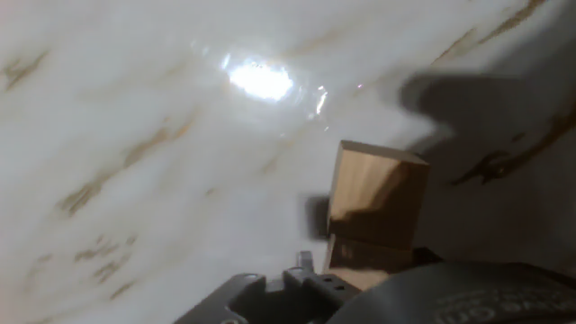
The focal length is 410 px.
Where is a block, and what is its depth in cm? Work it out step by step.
Location: (381, 174)
Edge pixels: (332, 186), (421, 204)
Size in the image = sqrt((421 - 332)**2 + (204 - 186)**2) = 91 px
Actual size ~ 5.1 cm
Distance = focal length * actual size / size in the image = 410 * 5.1 / 91 = 23.0 cm
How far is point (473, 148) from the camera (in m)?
0.27
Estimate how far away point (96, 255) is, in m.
0.30
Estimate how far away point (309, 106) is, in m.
0.27
